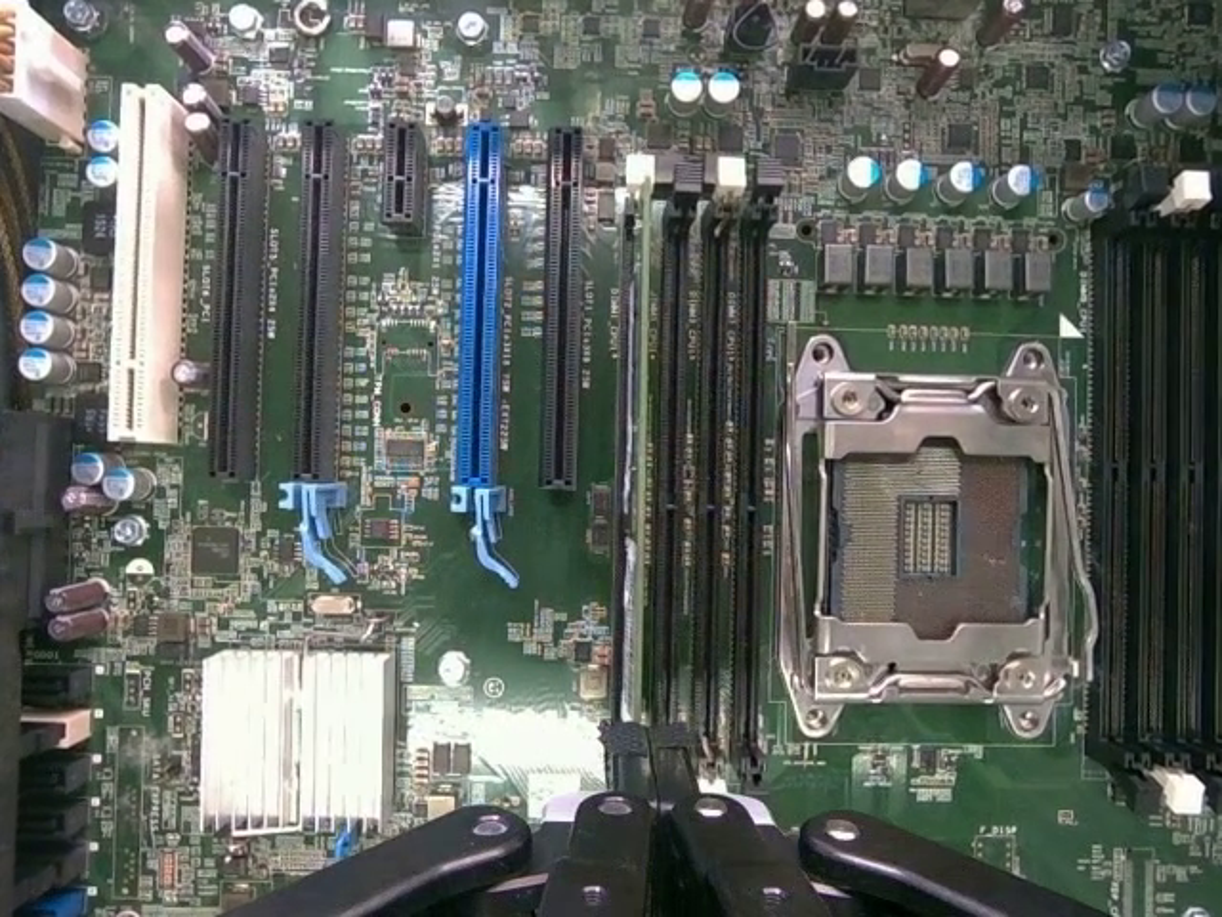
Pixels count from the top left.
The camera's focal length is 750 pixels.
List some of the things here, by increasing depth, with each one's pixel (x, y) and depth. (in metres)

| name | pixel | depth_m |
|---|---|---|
| white PCI slot | [153, 178] | 0.180 |
| blue PCIe slot | [476, 491] | 0.183 |
| cylindrical capacitor | [35, 363] | 0.183 |
| cylindrical capacitor | [184, 42] | 0.183 |
| cylindrical capacitor | [132, 484] | 0.184 |
| cylindrical capacitor | [88, 469] | 0.184 |
| cylindrical capacitor | [39, 327] | 0.184 |
| cylindrical capacitor | [44, 255] | 0.184 |
| cylindrical capacitor | [39, 291] | 0.184 |
| black PCIe slot | [241, 167] | 0.185 |
| cylindrical capacitor | [94, 621] | 0.186 |
| black PCIe slot | [323, 148] | 0.186 |
| cylindrical capacitor | [94, 591] | 0.187 |
| cylindrical capacitor | [686, 86] | 0.189 |
| cylindrical capacitor | [940, 69] | 0.189 |
| cylindrical capacitor | [862, 174] | 0.191 |
| cylindrical capacitor | [1014, 184] | 0.192 |
| black PCIe slot | [564, 201] | 0.192 |
| cylindrical capacitor | [1159, 104] | 0.193 |

